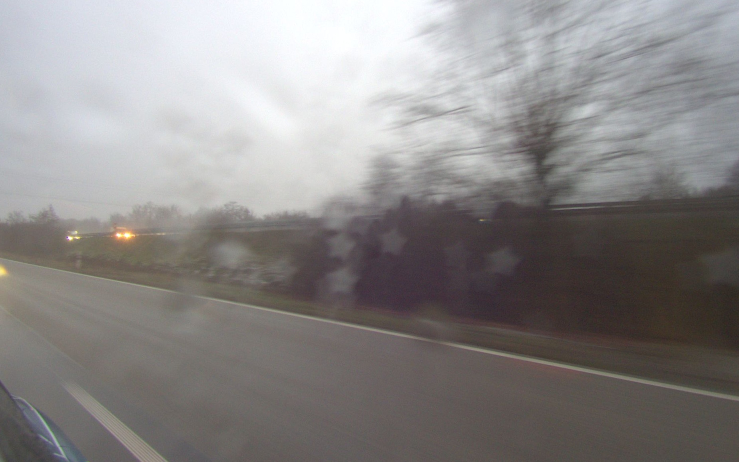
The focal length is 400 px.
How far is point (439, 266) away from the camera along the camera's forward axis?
1106 cm

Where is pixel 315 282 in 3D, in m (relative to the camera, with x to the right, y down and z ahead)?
(-1.83, 1.71, 13.68)

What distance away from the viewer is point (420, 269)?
1131 cm

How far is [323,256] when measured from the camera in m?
14.3

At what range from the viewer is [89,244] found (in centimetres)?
6137

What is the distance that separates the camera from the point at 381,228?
1285 cm

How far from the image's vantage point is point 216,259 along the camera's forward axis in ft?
101

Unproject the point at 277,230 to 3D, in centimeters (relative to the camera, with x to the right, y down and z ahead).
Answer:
(-703, -2, 3063)

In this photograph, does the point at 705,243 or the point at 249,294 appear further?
the point at 249,294

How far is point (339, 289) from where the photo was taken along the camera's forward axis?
14325 mm

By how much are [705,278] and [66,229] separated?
3170 inches

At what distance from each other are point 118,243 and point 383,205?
4841 cm

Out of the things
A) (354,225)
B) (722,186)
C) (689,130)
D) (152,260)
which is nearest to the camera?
(689,130)

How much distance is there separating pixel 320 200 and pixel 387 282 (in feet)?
14.6

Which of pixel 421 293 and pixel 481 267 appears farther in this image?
pixel 421 293

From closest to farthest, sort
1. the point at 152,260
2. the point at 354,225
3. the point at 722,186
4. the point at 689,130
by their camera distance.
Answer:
1. the point at 689,130
2. the point at 722,186
3. the point at 354,225
4. the point at 152,260

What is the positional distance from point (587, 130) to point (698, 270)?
374cm

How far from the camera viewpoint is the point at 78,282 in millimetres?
14931

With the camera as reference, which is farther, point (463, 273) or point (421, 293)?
point (421, 293)

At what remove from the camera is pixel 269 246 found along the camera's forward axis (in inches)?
1140

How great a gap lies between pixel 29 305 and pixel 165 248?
32.7 metres

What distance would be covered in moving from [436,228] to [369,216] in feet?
9.24

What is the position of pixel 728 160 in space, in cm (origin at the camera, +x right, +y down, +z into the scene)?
(789, -150, 886)
